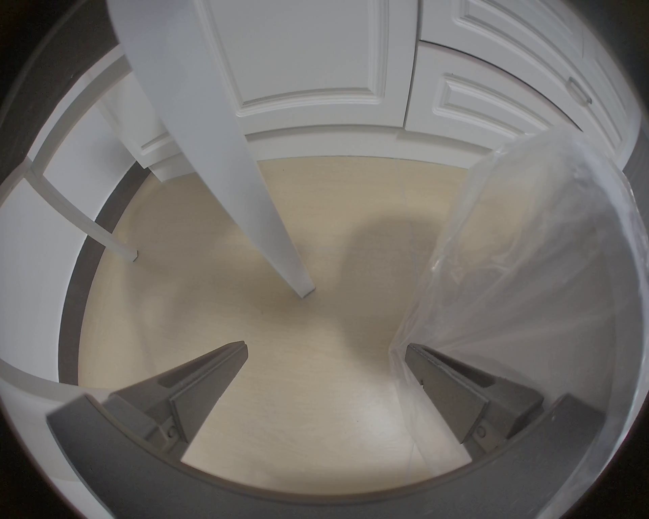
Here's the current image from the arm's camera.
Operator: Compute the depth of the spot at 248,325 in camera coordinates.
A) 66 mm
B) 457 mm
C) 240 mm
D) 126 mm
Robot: C
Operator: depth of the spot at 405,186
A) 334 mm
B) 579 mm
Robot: A
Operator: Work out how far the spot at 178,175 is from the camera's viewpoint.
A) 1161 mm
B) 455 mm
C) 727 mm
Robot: B
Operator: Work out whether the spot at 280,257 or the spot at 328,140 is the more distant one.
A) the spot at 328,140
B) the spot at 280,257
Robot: A
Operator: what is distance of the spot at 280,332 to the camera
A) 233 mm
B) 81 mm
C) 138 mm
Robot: A
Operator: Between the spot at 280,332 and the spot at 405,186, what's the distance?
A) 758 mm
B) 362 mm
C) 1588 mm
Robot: B
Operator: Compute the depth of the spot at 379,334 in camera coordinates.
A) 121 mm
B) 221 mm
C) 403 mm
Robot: B
